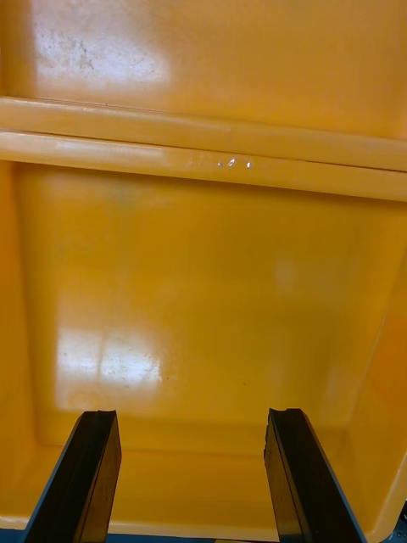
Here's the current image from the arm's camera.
Tell me whether the yellow bin at <204, 297> is closer to the camera than pixel <344, 468>. -> Yes.
Could you estimate how far pixel <372, 77> is from the camera? Use cm. -> Approximately 22.0 cm.
I want the one farther from the camera, pixel <269, 163> or pixel <243, 65>. -> Pixel <243, 65>.
Compute the depth of pixel <306, 299> in camera coordinates. Use cm. -> Approximately 27.4 cm.
Compare the depth of pixel <253, 164> and pixel <331, 201>. Which is farther? -> Pixel <331, 201>.
Estimate how far the yellow bin at <204, 297> lies from pixel <344, 468> in the physical scene. Use cm. -> Approximately 22.7 cm.
